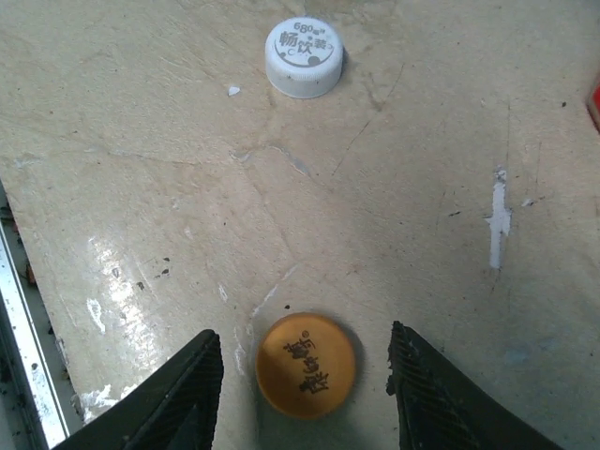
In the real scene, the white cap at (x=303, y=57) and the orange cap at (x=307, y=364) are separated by 10.6 cm, point to point.
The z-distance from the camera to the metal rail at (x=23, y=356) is 11.6 cm.
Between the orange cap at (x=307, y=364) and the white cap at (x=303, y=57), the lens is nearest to the orange cap.
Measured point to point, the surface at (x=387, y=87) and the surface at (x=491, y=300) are 8.8 cm apart.
